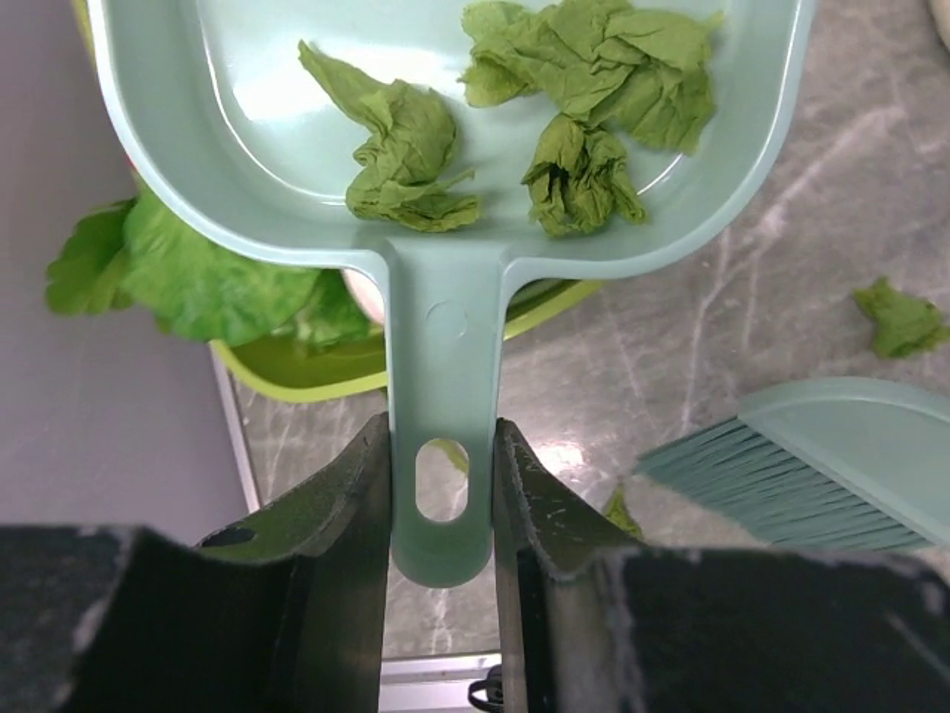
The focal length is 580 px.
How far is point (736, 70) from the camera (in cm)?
12.5
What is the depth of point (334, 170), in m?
0.145
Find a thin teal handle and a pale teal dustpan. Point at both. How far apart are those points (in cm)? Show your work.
Thin teal handle: at (447, 303), depth ≈ 12.9 cm
Pale teal dustpan: at (229, 129), depth ≈ 14.3 cm
Gap in the image plane ≈ 7.0 cm
Depth gap = 14.3 − 12.9 = 1.4 cm
Total distance = √(gap in the image plane² + depth gap²) = √(7.0² + 1.4²) = 7.1 cm
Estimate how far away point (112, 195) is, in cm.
40.9
